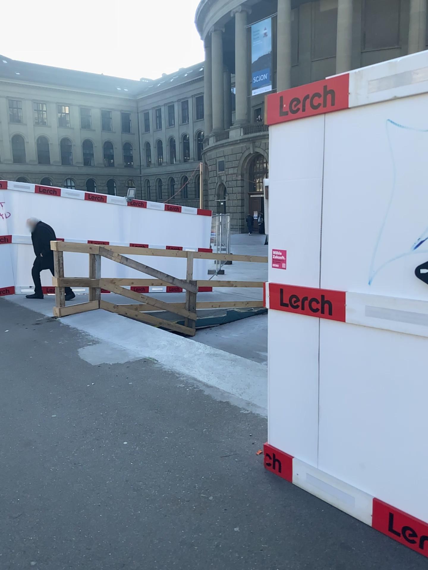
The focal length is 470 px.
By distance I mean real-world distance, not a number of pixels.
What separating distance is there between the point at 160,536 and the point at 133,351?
278 cm

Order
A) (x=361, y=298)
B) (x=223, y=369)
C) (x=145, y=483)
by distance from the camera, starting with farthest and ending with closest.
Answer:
(x=223, y=369) → (x=145, y=483) → (x=361, y=298)

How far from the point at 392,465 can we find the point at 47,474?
1.93 m

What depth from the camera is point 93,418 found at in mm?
3461

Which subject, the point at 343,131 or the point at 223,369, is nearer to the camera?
the point at 343,131

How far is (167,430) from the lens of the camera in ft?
10.7

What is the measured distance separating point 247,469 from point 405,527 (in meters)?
0.93

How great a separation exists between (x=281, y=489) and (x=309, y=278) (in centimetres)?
117

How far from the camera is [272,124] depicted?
97.4 inches

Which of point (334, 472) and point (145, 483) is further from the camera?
point (145, 483)

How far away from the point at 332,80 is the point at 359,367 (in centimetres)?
134

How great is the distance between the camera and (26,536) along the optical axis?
2262 mm

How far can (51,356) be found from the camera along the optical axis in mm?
4840

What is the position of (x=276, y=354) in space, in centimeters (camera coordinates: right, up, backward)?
(36, -43, -266)

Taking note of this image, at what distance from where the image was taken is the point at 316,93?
2242mm

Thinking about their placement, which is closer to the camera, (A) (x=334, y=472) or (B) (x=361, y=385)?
(B) (x=361, y=385)

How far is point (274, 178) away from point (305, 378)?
1.08m

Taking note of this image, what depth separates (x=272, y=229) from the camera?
257cm

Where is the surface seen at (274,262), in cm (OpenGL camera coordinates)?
(34, 9, -259)

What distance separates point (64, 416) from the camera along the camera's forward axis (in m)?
3.51

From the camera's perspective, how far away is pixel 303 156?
2369mm

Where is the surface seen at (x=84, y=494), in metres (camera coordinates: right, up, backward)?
(-0.70, -1.17, -2.57)

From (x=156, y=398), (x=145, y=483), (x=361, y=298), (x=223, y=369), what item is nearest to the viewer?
(x=361, y=298)
